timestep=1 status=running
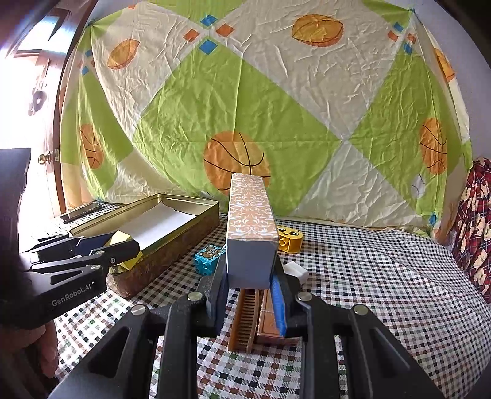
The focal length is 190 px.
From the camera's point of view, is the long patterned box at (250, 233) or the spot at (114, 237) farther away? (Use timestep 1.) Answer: The spot at (114, 237)
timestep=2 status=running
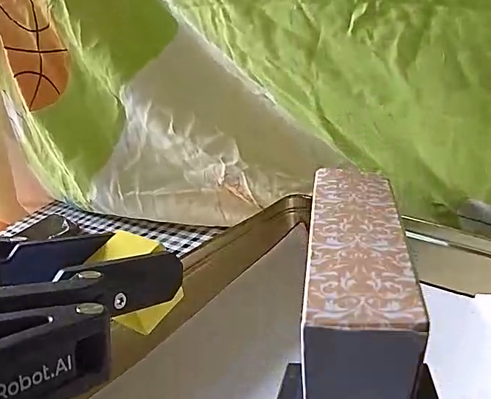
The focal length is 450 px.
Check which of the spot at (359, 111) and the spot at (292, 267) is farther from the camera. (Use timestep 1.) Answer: The spot at (359, 111)
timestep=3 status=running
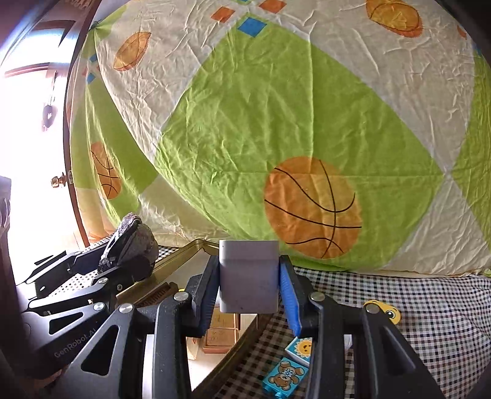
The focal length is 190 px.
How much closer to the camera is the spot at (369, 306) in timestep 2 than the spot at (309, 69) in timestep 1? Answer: 0.229 meters
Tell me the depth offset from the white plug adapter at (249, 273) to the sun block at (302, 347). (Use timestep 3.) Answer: Around 0.045 meters
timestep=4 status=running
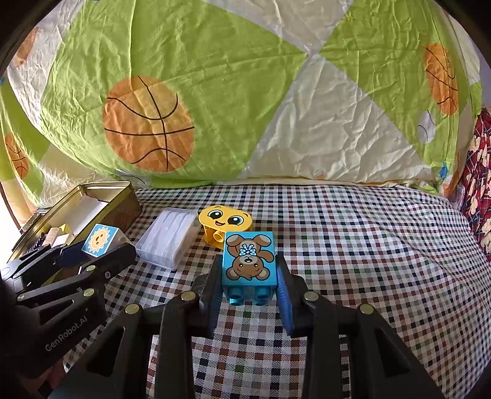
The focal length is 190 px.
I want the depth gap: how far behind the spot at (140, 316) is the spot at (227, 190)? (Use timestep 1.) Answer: Around 0.365 meters
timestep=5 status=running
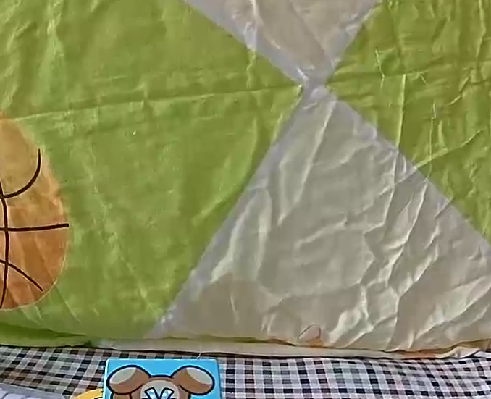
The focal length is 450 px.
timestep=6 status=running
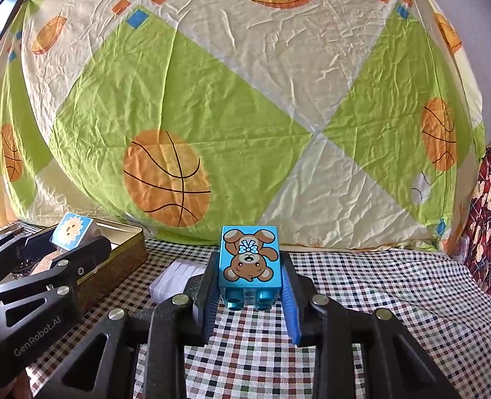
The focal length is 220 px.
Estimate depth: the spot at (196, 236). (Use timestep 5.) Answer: Around 0.296 meters
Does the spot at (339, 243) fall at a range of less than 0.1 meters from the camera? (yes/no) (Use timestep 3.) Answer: No
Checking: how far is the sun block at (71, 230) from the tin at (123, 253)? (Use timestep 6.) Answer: Around 0.158 meters
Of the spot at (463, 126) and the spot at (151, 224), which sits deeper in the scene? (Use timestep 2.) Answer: The spot at (151, 224)
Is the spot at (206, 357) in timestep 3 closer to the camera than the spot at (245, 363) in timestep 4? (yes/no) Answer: No
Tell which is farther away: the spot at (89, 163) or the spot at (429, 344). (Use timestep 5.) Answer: The spot at (429, 344)
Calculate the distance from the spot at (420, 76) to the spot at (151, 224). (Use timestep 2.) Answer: Around 0.291 meters
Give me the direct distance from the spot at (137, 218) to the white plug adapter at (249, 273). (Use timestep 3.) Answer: Around 0.114 meters
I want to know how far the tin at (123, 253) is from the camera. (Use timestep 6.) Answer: Around 0.262 meters
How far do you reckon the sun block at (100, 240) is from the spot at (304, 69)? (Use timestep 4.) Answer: Around 0.289 meters
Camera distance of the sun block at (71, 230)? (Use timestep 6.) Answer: Around 0.119 meters
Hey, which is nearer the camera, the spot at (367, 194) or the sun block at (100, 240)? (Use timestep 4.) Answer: The sun block at (100, 240)
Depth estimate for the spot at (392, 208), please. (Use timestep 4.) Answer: Around 0.232 meters
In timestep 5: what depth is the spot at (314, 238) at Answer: Around 0.313 meters
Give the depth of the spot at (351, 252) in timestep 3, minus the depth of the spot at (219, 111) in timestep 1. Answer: -0.114 meters
